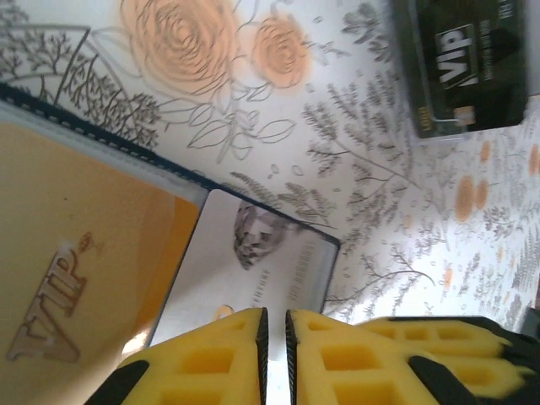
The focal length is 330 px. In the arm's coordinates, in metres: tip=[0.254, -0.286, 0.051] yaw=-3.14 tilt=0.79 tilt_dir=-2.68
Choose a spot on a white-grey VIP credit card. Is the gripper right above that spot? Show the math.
White-grey VIP credit card: pixel (262, 262)
Where the gripper would land: (219, 291)
Error right in the image: about 0.021 m
Error up in the image: about 0.005 m
Image right, in the arm's axes = (cos(yaw), sin(yaw)) = (cos(-3.14), sin(-3.14)) = (-1.000, -0.002)
Image up, in the arm's axes = (-sin(yaw), cos(yaw)) = (0.002, -1.000)
Move = error right * image right + error up * image up = 0.021 * (-1.000, -0.002) + 0.005 * (0.002, -1.000) = (-0.021, -0.005) m
Goal = tip + move = (0.254, -0.286) + (-0.021, -0.005) = (0.233, -0.291) m
Distance to move = sqrt((-0.021)^2 + (-0.005)^2) = 0.022 m
Lined up (within 0.02 m)? 0.022 >= 0.02, so no
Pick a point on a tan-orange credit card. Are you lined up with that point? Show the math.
Tan-orange credit card: pixel (77, 245)
Where the gripper would land: (219, 291)
Error right in the image: about -0.042 m
Error up in the image: about 0.024 m
Image right, in the arm's axes = (cos(yaw), sin(yaw)) = (cos(-3.14), sin(-3.14)) = (-1.000, -0.002)
Image up, in the arm's axes = (-sin(yaw), cos(yaw)) = (0.002, -1.000)
Move = error right * image right + error up * image up = -0.042 * (-1.000, -0.002) + 0.024 * (0.002, -1.000) = (0.042, -0.024) m
Goal = tip + move = (0.254, -0.286) + (0.042, -0.024) = (0.296, -0.310) m
Distance to move = sqrt(0.042^2 + (-0.024)^2) = 0.048 m
Lined up (within 0.02 m)? 0.048 >= 0.02, so no
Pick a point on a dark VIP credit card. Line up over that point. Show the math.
Dark VIP credit card: pixel (468, 63)
Where the gripper would land: (219, 291)
Error right in the image: about 0.135 m
Error up in the image: about 0.094 m
Image right, in the arm's axes = (cos(yaw), sin(yaw)) = (cos(-3.14), sin(-3.14)) = (-1.000, -0.002)
Image up, in the arm's axes = (-sin(yaw), cos(yaw)) = (0.002, -1.000)
Move = error right * image right + error up * image up = 0.135 * (-1.000, -0.002) + 0.094 * (0.002, -1.000) = (-0.135, -0.094) m
Goal = tip + move = (0.254, -0.286) + (-0.135, -0.094) = (0.119, -0.380) m
Distance to move = sqrt((-0.135)^2 + (-0.094)^2) = 0.165 m
Lined up to begin with (within 0.02 m)? 0.165 >= 0.02, so no
